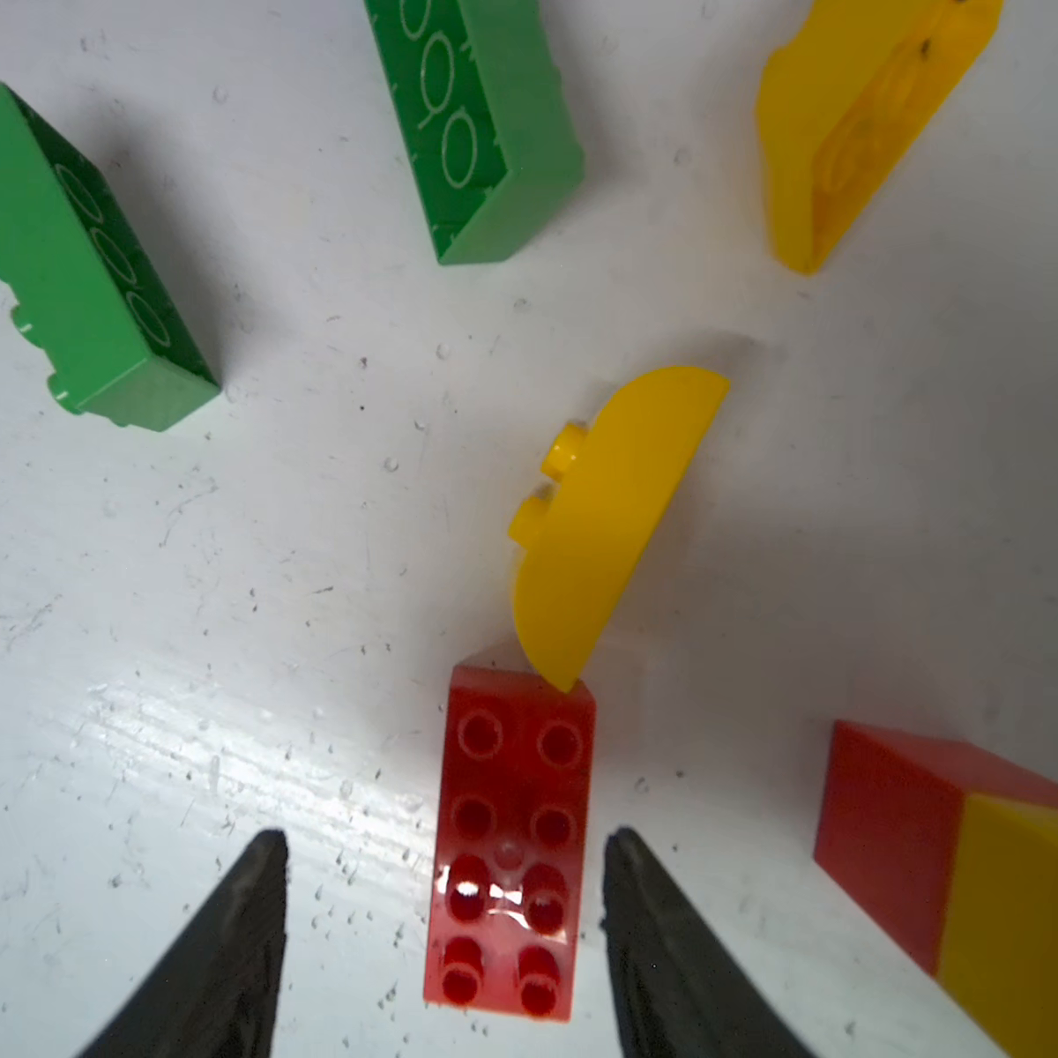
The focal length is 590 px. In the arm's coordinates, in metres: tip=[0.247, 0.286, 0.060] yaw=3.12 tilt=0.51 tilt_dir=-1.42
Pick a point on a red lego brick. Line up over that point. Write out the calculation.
Red lego brick: pixel (517, 729)
Going straight down, the gripper lands at: (460, 801)
Error right in the image ≈ 0.011 m
Error up in the image ≈ 0.013 m
Image right, in the arm's axes = (cos(yaw), sin(yaw)) = (cos(3.12), sin(3.12)) = (-1.000, 0.022)
Image up, in the arm's axes = (-sin(yaw), cos(yaw)) = (-0.022, -1.000)
Move = error right · image right + error up · image up = 0.011 · (-1.000, 0.022) + 0.013 · (-0.022, -1.000) = (-0.011, -0.013) m
Target = tip + move = (0.247, 0.286) + (-0.011, -0.013) = (0.236, 0.273) m
Distance to move = √((-0.011)² + (-0.013)²) = 0.017 m
Lined up before moving (within 0.02 m)? 0.017 < 0.02, so yes
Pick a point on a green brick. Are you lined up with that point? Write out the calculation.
Green brick: pixel (465, 56)
Going straight down, the gripper lands at: (460, 801)
Error right in the image ≈ 0.000 m
Error up in the image ≈ 0.138 m
Image right, in the arm's axes = (cos(yaw), sin(yaw)) = (cos(3.12), sin(3.12)) = (-1.000, 0.022)
Image up, in the arm's axes = (-sin(yaw), cos(yaw)) = (-0.022, -1.000)
Move = error right · image right + error up · image up = 0.000 · (-1.000, 0.022) + 0.138 · (-0.022, -1.000) = (-0.003, -0.138) m
Target = tip + move = (0.247, 0.286) + (-0.003, -0.138) = (0.244, 0.148) m
Distance to move = √((-0.003)² + (-0.138)²) = 0.138 m
Lined up (within 0.02 m)? 0.138 ≥ 0.02, so no
